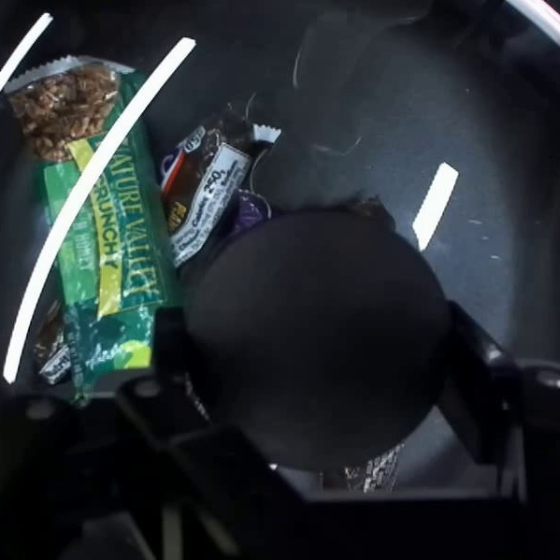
Looking at the green snack bar and the round knob, the one further back is the green snack bar.
The width across the round knob works out to 5.4cm.
From the green snack bar @ x=115, y=219 to the round knob @ x=315, y=336 it is 10.5cm.
